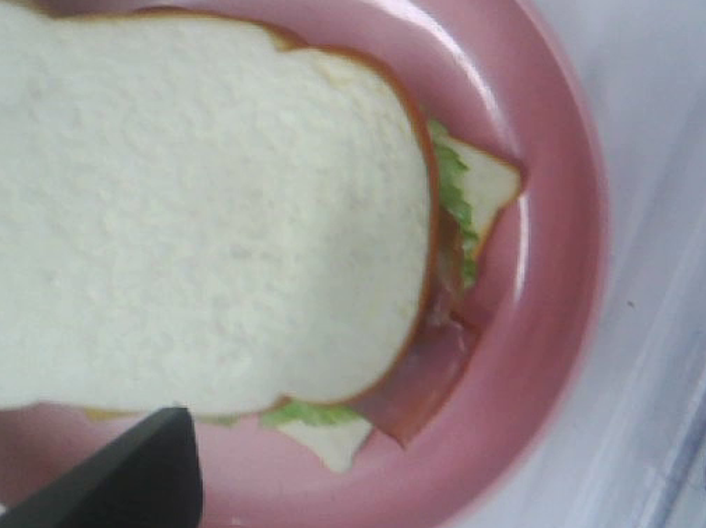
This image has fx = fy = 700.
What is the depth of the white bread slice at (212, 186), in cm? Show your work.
True span ≈ 10.2 cm
Opposite edges: (204, 414), (218, 19)
Span in the image = √((218 − 204)² + (414 − 19)²) = 395 px
Distance from the camera = focal length × true span / span in the image = 700 × 10.2 / 395 = 18.1 cm
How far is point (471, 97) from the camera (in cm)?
21.9
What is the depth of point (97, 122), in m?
0.174
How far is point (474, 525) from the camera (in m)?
0.243
